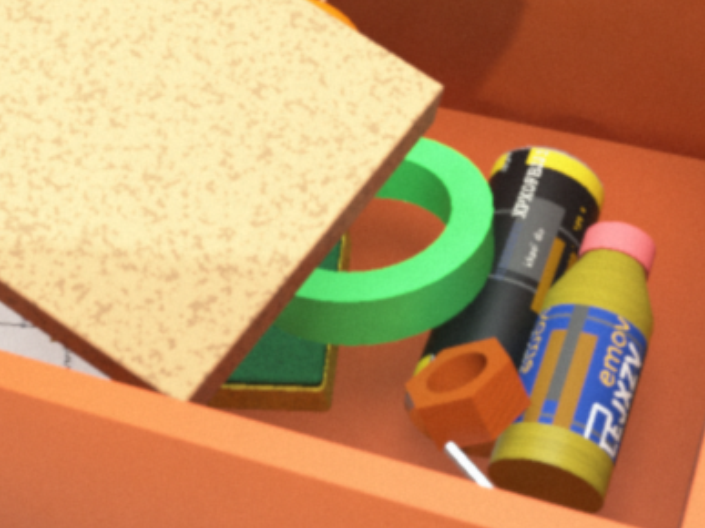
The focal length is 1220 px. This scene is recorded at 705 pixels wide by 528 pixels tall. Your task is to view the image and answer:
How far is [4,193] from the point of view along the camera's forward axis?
0.392 meters

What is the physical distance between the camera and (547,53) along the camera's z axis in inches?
22.36

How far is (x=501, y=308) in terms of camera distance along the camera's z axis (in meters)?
0.495

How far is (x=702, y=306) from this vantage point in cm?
54.4

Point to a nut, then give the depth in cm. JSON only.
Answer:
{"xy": [472, 403], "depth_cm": 42.9}

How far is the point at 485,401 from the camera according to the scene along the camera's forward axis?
0.432 meters

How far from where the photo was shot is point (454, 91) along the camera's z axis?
2.015 ft

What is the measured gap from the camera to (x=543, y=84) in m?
0.586

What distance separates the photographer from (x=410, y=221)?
591 mm

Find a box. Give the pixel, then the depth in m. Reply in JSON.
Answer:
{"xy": [122, 135], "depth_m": 0.406}

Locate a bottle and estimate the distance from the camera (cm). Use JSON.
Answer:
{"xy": [582, 374], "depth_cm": 45.0}
